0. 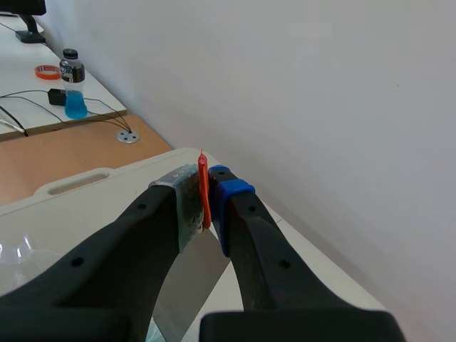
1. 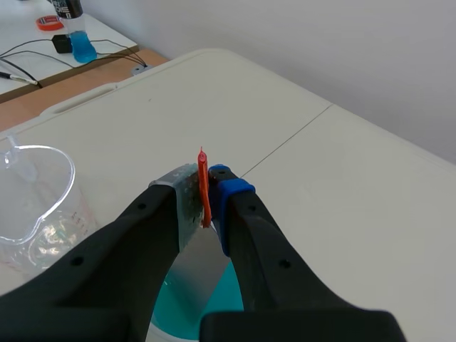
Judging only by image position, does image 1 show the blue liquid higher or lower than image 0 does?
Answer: Higher
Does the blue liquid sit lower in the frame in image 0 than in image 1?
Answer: Yes
